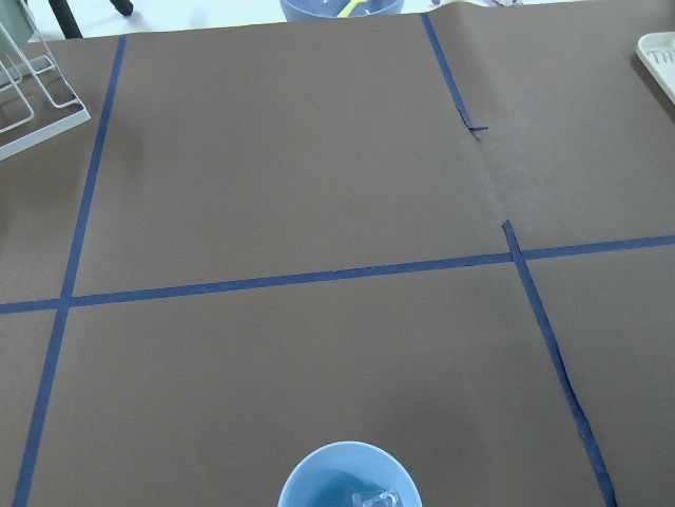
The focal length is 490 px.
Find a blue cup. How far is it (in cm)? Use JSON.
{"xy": [345, 474], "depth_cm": 29.8}
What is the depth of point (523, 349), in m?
0.40
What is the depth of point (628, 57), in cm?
60.2
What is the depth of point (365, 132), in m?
0.54
